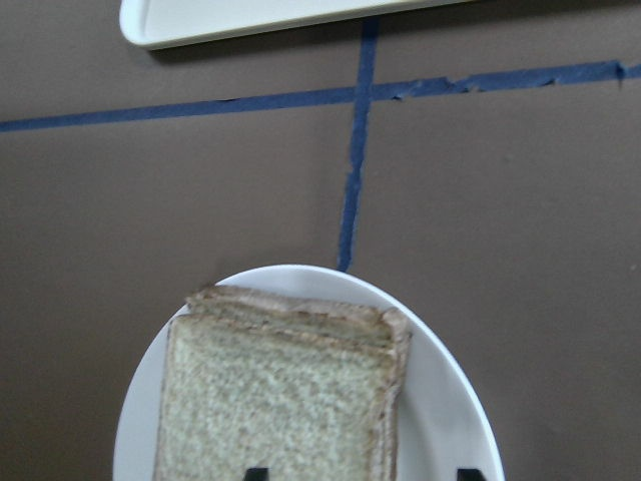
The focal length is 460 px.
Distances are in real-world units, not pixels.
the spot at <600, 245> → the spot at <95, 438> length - 31.6 centimeters.
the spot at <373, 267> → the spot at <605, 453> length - 13.1 centimeters.
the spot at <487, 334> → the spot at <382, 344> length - 6.1 centimeters.
